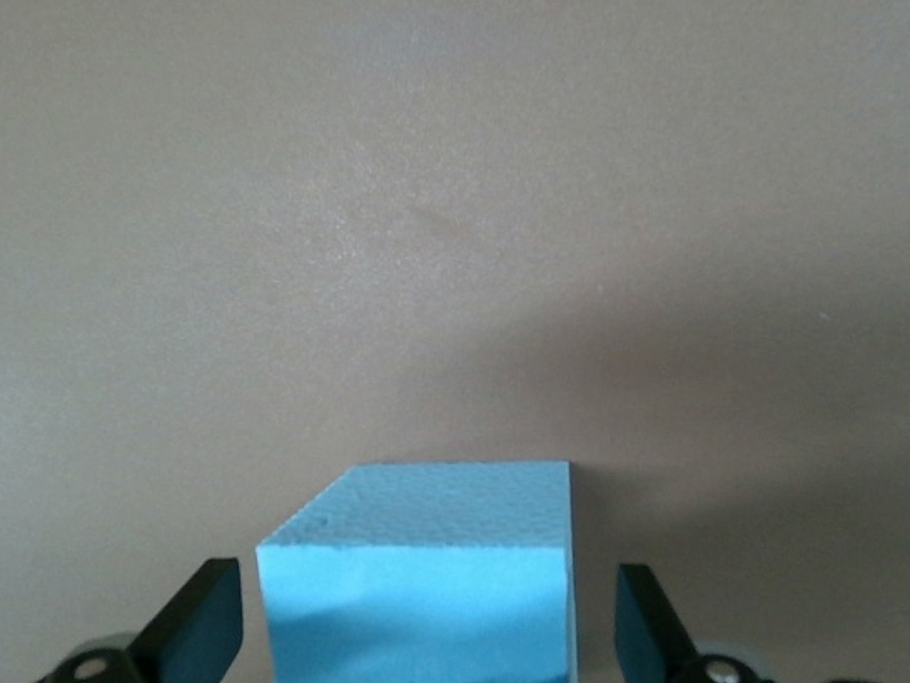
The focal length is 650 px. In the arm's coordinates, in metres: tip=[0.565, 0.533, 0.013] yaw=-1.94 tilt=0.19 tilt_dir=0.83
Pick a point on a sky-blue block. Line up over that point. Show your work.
Sky-blue block: pixel (418, 581)
Spot straight below the gripper: (434, 576)
Error right in the image: about 0.007 m, after correcting for the viewing angle (in raw pixels, the point is left of the landing spot)
Error up in the image: about 0.018 m
Image right, in the arm's axes = (cos(yaw), sin(yaw)) = (cos(-1.94), sin(-1.94)) = (-0.361, -0.933)
Image up, in the arm's axes = (-sin(yaw), cos(yaw)) = (0.933, -0.361)
Move = error right * image right + error up * image up = 0.007 * (-0.361, -0.933) + 0.018 * (0.933, -0.361) = (0.014, -0.013) m
Goal = tip + move = (0.565, 0.533) + (0.014, -0.013) = (0.579, 0.520) m
Length of the move = sqrt(0.014^2 + (-0.013)^2) = 0.019 m
Lined up already (within 0.02 m)? 0.019 < 0.02, so yes
